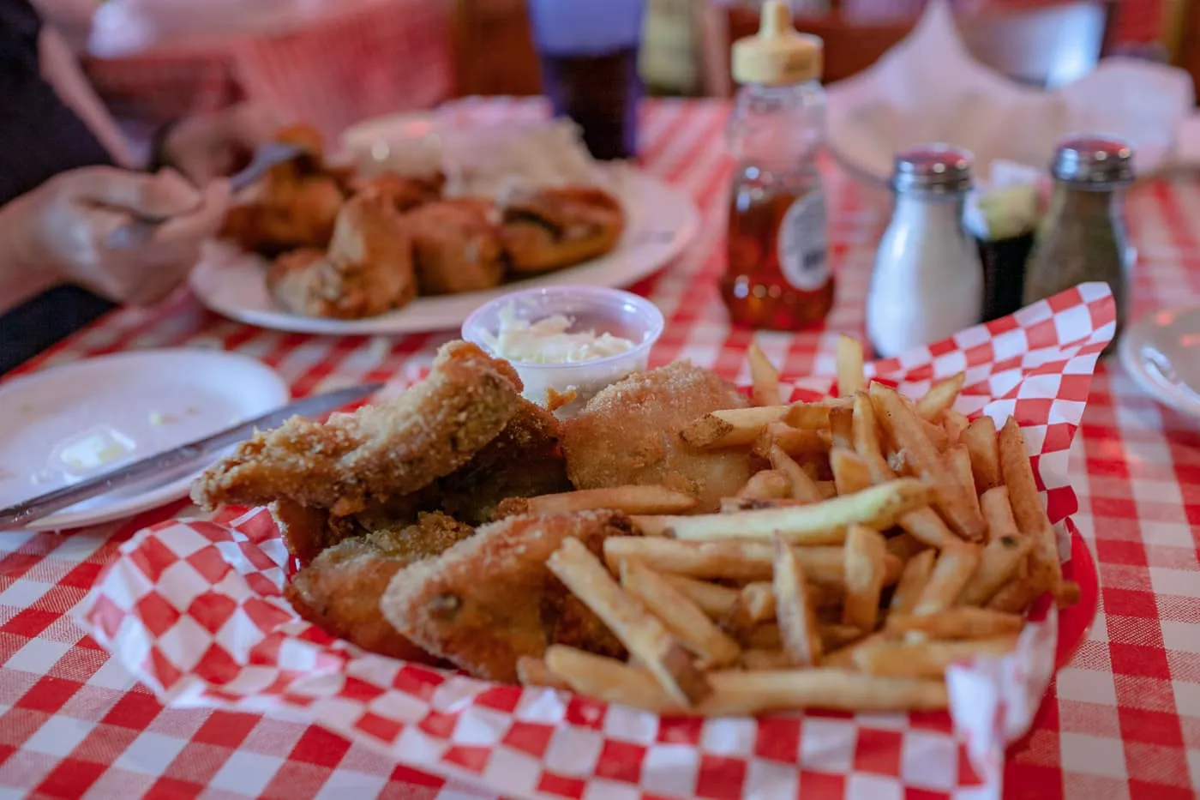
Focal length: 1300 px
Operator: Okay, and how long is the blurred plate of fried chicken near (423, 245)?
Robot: I'd put the blurred plate of fried chicken near (423, 245) at 25.0cm.
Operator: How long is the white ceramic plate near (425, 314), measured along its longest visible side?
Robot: It's 25.3cm long.
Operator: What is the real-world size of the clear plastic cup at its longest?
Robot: Approximately 7.8cm.
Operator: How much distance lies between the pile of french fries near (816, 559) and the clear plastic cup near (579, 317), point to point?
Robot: Straight line: 18.6cm.
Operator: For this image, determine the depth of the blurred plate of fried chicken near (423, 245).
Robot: Somewhere near 63.4cm.
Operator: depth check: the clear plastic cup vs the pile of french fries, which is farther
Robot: The farther one is the clear plastic cup.
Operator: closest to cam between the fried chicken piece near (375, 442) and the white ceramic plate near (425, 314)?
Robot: The fried chicken piece is closer.
